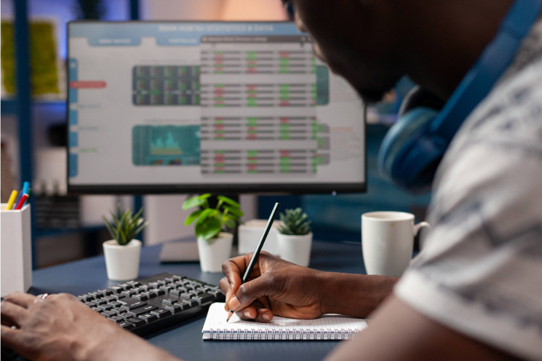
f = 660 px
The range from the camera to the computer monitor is 125 cm.
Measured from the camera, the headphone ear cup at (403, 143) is 70 cm away.
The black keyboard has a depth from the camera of 90 cm.
